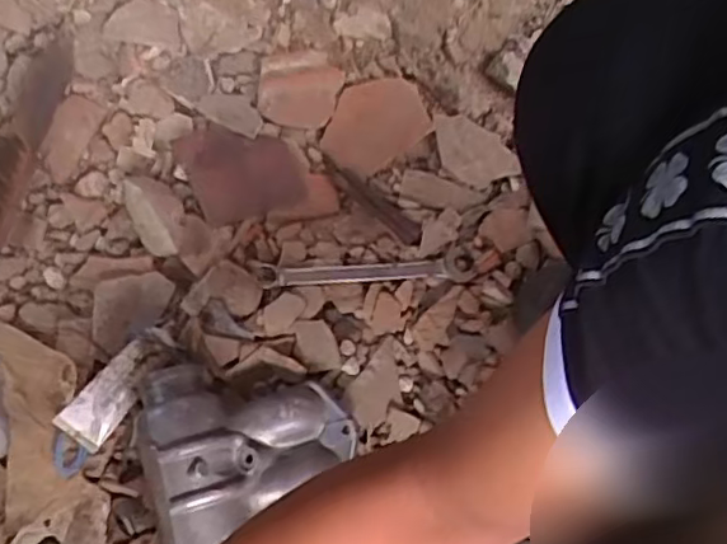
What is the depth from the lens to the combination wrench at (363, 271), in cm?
71.7
